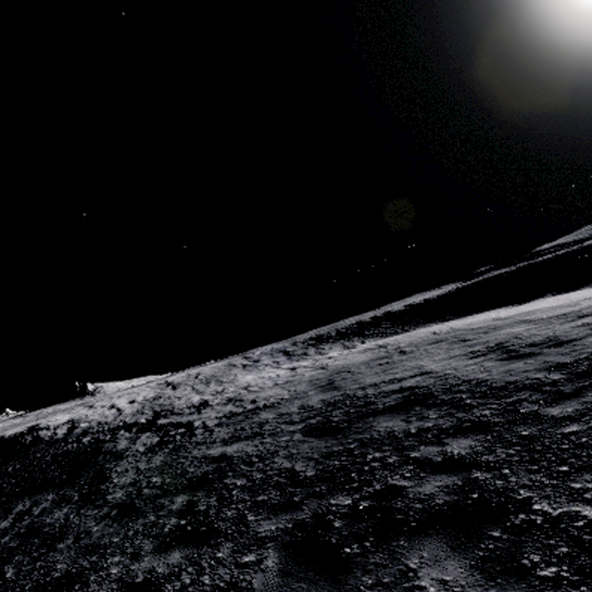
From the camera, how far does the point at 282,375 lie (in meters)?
19.7

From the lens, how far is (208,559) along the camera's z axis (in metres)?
6.21

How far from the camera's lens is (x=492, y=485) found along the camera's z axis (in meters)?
5.02

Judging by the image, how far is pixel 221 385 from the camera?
22.5m

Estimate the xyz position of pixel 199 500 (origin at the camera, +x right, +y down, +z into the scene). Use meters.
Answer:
(-1.59, 3.46, 8.43)

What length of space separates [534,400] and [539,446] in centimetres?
145

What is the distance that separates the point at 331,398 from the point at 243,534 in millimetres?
5658

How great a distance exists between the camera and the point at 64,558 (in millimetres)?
8403

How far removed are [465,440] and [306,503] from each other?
232cm

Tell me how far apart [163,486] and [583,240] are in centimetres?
4163

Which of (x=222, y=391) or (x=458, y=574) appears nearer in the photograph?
(x=458, y=574)

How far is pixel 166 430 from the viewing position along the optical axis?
52.5 ft

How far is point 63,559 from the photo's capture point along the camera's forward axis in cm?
836

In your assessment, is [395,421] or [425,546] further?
[395,421]

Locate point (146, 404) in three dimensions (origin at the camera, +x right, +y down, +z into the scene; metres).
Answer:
(-6.53, 4.89, 22.39)

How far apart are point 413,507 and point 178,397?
720 inches

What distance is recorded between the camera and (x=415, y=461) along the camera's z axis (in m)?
6.37

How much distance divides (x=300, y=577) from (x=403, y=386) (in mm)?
5798

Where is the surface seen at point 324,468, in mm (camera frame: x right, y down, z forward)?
(475, 2671, 7440)

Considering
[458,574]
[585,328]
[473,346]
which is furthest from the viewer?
[473,346]

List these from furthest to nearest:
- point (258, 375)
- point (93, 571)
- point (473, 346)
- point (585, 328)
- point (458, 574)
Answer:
point (258, 375) > point (473, 346) > point (585, 328) > point (93, 571) > point (458, 574)

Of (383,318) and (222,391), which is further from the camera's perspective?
(383,318)

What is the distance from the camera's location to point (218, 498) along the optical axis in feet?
26.6
